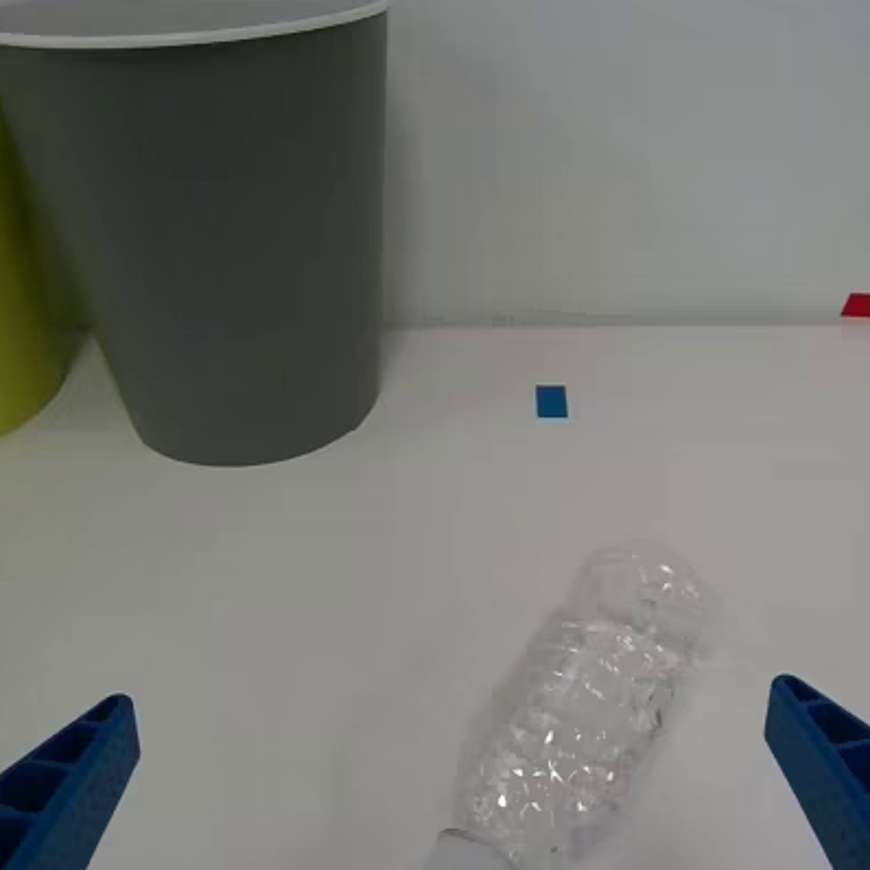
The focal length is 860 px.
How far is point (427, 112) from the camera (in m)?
0.555
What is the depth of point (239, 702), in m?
0.360
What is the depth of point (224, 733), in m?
0.347
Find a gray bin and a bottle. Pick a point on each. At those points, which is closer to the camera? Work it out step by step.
Gray bin: at (217, 195), depth: about 39.3 cm
Bottle: at (554, 759), depth: about 33.5 cm
Compare the depths: 33.5 < 39.3
Answer: bottle
